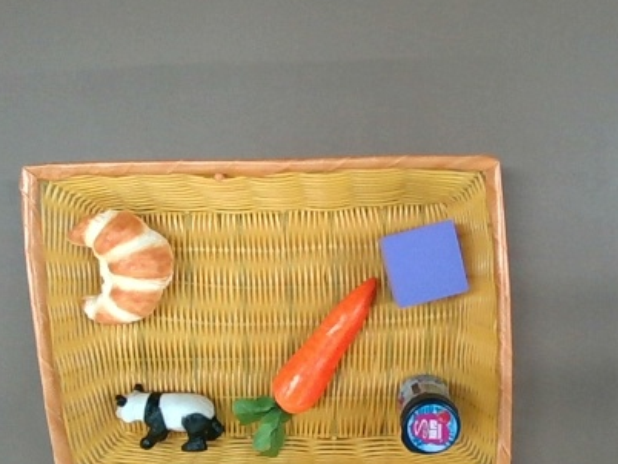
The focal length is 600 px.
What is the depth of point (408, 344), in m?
0.554
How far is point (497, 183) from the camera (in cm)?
48.4
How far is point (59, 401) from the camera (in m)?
0.510
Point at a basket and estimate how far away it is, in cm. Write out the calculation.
Location: (275, 238)
Edges: (36, 331), (509, 321)
Size in pixels = sqrt((509 - 36)^2 + (331 - 321)^2) = 473 px
Physical size ≈ 39.5 cm
Distance = focal length * physical size / size in pixels = 600 * 39.5 / 473 = 50.1 cm
